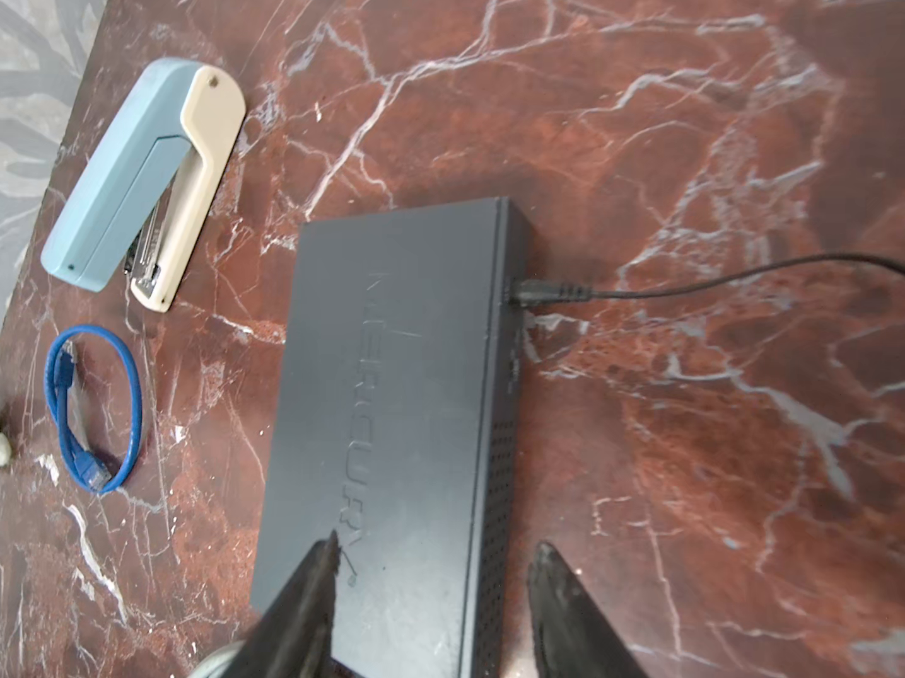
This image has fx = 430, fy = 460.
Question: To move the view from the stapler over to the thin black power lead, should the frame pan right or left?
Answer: right

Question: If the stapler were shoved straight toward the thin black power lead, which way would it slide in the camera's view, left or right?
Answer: right

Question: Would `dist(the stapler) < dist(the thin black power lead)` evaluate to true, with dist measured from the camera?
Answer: no

